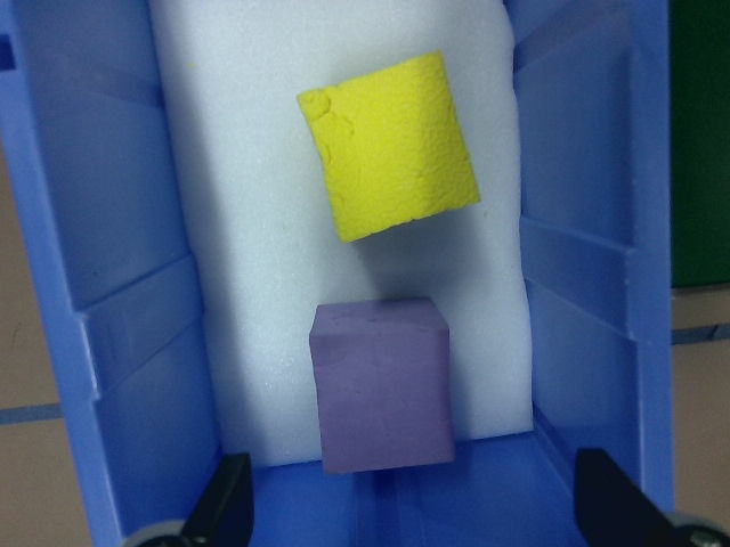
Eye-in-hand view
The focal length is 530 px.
Prompt: Judging by the image, how wide do you think the purple block seen at (379, 352) is, in millimeters? Return JSON.
Response: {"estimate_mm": 54}

Prompt: will need to grip the cracked yellow foam block seen at (386, 131), how wide is it
Measure in millimeters. Return JSON.
Response: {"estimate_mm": 53}

Prompt: How far does the purple block seen at (379, 352) extend at its longest, in millimeters? Return JSON.
Response: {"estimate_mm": 76}

Prompt: Work out how far the cracked yellow foam block seen at (386, 131) is from the camera's viewpoint. Measure in millimeters. Return JSON.
Response: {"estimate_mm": 196}

